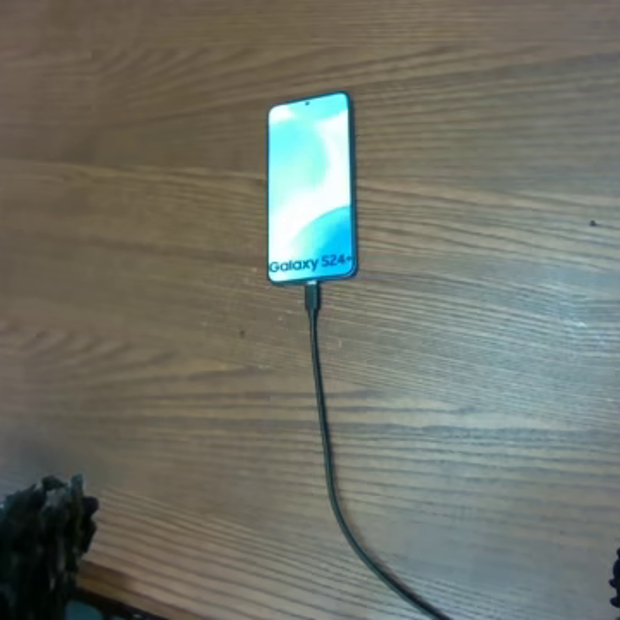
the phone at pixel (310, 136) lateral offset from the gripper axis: 1.8 in left
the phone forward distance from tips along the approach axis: 16.1 in
